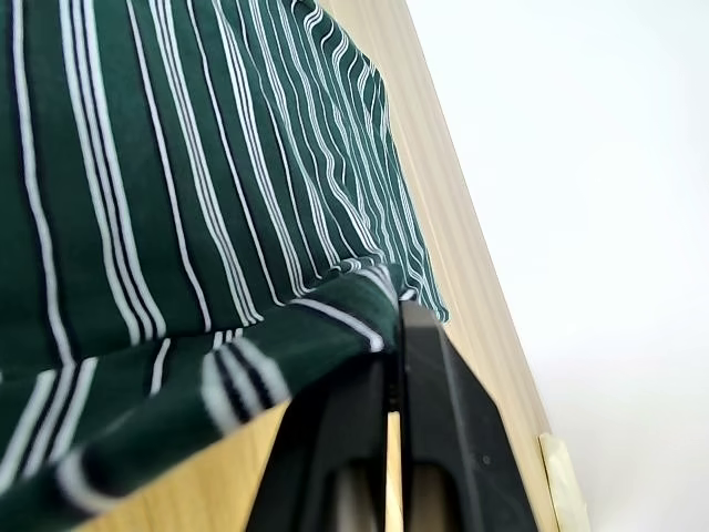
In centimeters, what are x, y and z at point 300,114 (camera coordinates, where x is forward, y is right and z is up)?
(22.3, -3.8, 11.1)

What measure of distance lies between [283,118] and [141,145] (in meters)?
0.098

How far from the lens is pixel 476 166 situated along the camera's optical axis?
691mm

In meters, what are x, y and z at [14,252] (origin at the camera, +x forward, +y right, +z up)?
(0.095, -0.098, 0.009)

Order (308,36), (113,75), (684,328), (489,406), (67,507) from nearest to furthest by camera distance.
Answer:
(489,406) → (67,507) → (113,75) → (308,36) → (684,328)

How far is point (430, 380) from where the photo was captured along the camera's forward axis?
2.55 inches

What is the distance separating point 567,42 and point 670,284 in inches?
18.56

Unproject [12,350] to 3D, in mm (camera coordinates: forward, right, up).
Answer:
(90, -94, -18)

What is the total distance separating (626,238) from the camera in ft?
1.985

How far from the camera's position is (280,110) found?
0.202 meters

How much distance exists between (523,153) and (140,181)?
2.304 feet

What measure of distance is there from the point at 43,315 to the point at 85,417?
1.27 inches

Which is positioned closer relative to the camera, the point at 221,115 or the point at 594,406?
the point at 221,115

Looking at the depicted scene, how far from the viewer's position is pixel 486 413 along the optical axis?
6.3 cm

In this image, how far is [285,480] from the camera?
5.6cm

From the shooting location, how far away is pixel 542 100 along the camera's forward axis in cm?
63.5

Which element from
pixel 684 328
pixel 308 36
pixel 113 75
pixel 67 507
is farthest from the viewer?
pixel 684 328

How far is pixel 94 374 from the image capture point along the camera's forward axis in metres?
0.101

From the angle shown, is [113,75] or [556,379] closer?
[113,75]

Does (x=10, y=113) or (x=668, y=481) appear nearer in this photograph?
(x=10, y=113)

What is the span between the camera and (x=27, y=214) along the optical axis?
100 mm

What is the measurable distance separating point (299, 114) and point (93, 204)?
0.146m

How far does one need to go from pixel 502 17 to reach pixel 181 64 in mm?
744
